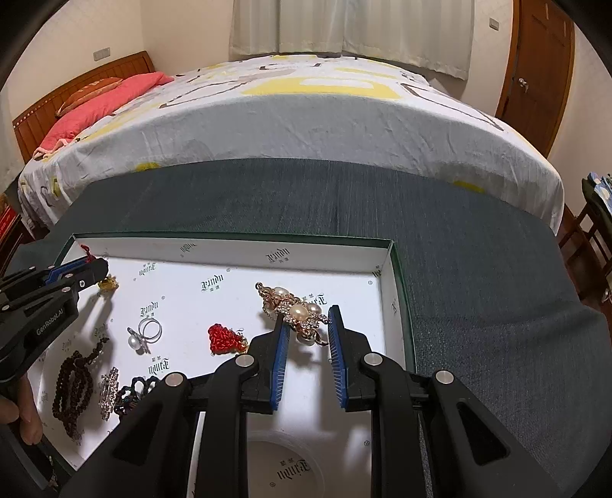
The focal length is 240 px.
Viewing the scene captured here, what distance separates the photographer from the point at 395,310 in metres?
0.128

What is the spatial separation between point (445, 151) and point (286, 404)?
352mm

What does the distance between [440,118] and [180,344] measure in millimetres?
386

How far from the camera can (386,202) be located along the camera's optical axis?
0.248 m

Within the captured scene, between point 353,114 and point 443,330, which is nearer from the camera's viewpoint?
point 443,330

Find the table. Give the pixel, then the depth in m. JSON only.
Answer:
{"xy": [479, 268], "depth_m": 0.180}

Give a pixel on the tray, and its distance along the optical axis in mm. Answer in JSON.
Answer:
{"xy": [398, 276], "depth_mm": 132}

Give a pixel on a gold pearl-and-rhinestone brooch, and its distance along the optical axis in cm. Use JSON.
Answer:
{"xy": [296, 311], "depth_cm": 11.1}

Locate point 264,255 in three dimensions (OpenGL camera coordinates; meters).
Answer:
(-0.030, -0.004, -0.164)

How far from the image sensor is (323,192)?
0.261 m

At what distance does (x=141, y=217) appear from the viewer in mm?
253

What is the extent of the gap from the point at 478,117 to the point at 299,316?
48.7 cm

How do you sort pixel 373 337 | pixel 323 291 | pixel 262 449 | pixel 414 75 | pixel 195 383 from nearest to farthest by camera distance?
pixel 195 383 < pixel 262 449 < pixel 373 337 < pixel 323 291 < pixel 414 75

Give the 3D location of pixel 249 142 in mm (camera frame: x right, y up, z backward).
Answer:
(-85, 159, -320)

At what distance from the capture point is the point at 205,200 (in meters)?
0.261

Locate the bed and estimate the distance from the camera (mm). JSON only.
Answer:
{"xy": [306, 107], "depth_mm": 283}

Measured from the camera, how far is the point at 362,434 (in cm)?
9.9

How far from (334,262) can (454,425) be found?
13.0 cm

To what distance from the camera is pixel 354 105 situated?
271 millimetres

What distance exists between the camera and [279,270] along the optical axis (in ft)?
0.563

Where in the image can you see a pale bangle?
[291,460]

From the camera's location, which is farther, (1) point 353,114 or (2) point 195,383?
(1) point 353,114

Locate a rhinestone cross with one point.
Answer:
(109, 387)
